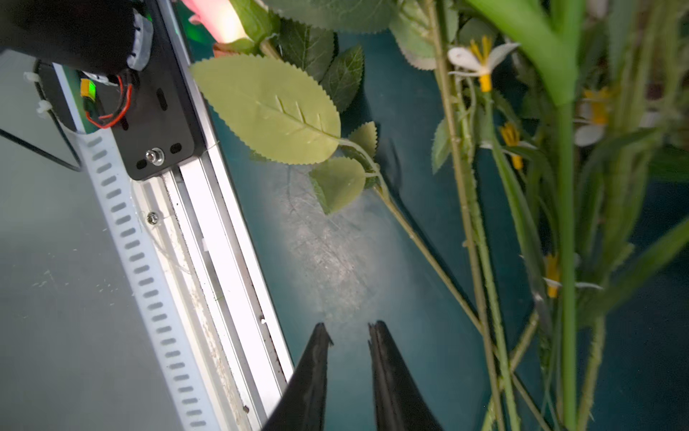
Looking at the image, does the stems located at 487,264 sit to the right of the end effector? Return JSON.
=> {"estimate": true}
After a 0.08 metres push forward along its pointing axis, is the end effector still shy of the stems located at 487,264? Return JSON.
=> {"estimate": false}
